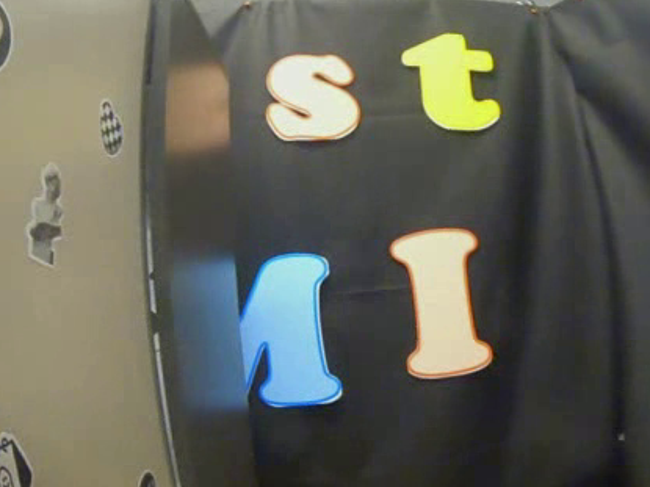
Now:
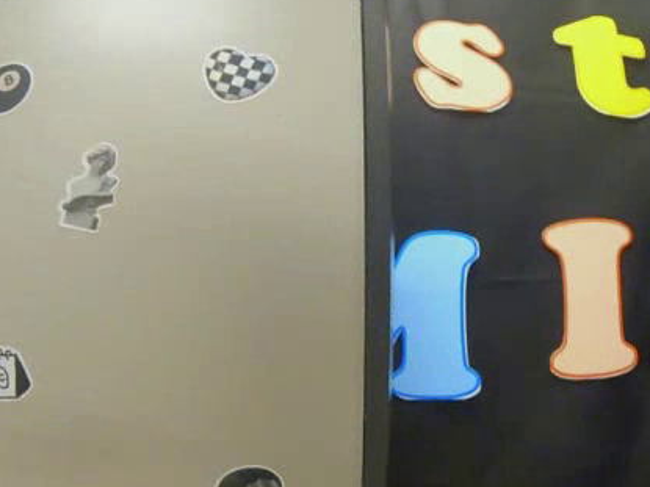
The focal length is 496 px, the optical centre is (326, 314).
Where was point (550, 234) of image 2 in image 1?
[398, 247]
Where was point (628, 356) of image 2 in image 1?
[482, 353]
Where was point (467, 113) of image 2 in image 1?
[315, 142]
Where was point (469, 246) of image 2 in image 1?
[319, 265]
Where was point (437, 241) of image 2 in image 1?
[290, 264]
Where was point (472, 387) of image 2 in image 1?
[334, 392]
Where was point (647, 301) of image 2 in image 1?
[498, 300]
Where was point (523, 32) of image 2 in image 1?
[373, 57]
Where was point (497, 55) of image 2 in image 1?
[346, 83]
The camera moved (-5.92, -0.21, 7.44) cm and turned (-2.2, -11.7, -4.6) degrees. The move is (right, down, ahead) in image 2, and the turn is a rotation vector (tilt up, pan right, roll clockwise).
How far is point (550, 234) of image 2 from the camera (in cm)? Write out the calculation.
Same point in image 1: (398, 247)
Lens distortion: too large to triangulate
Depth ≈ 79.0 cm
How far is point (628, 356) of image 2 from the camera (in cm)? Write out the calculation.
Same point in image 1: (482, 353)
Lens distortion: too large to triangulate
Depth ≈ 77.4 cm
